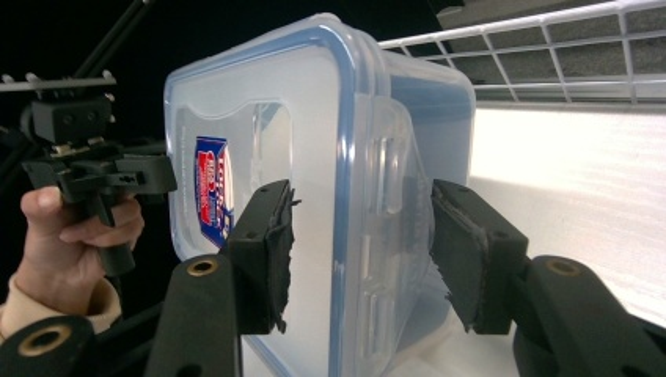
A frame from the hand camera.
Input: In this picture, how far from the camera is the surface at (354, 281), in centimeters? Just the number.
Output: 8.8
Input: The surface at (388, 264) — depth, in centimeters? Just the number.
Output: 9.5
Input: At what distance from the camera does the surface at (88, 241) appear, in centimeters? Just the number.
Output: 27.0
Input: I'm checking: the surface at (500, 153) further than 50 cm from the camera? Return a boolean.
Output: False
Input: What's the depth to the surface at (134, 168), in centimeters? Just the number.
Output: 22.3
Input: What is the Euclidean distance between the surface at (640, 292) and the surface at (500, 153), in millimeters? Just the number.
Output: 174
